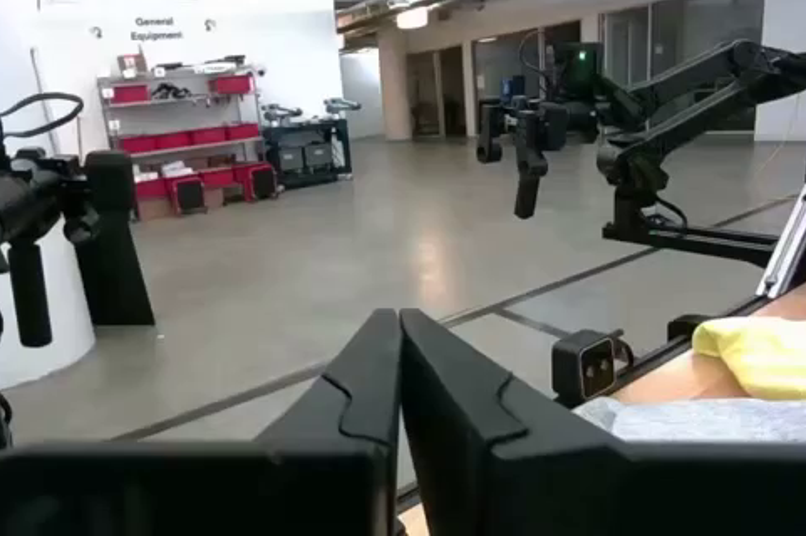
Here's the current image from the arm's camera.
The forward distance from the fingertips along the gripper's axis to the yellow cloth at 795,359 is 23 centimeters.
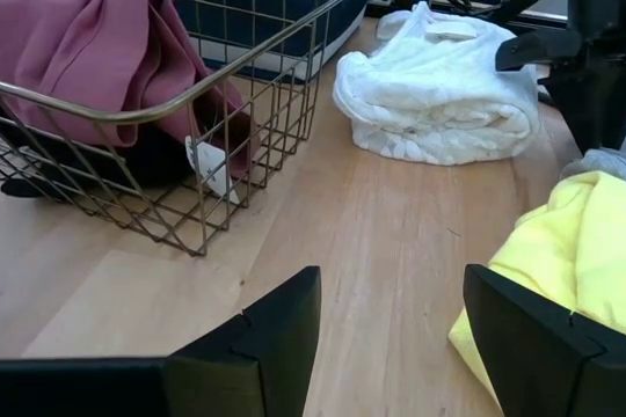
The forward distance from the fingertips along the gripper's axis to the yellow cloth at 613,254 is 9 centimeters.
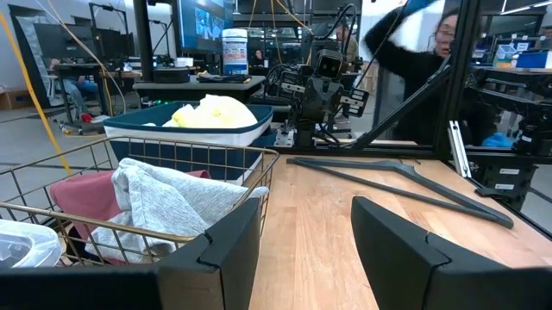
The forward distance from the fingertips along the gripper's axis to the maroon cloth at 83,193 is 19 centimeters.
